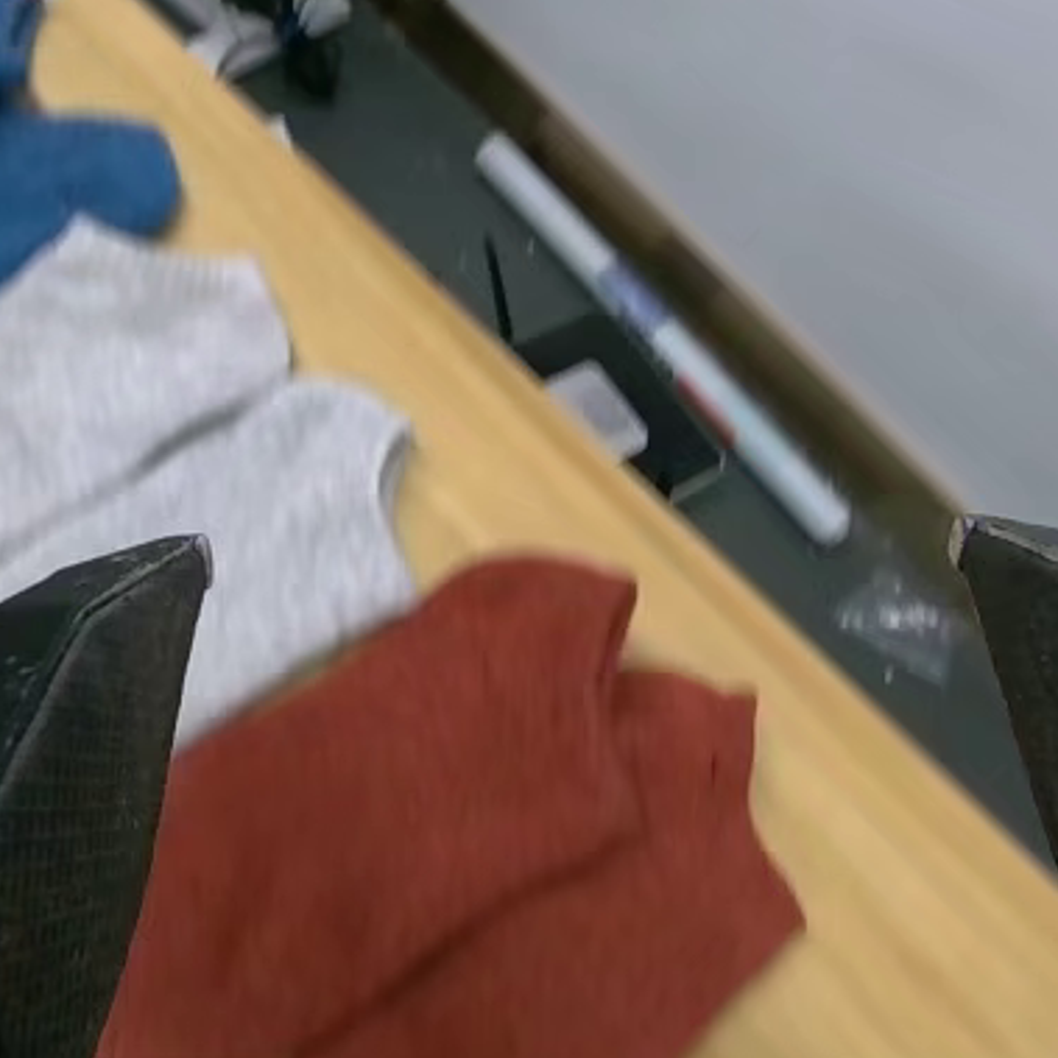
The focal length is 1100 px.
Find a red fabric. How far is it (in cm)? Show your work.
Position in the image: (478, 791)
Edges: (282, 701), (440, 941)
Size in pixels = √((440 − 282)² + (941 − 701)²) = 287 px
True size ≈ 7.8 cm
Distance from the camera = focal length × true size ÷ size in pixels = 1100 × 7.8 ÷ 287 = 29.9 cm
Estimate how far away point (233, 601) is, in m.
0.33
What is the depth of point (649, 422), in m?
1.13
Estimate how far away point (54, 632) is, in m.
0.07
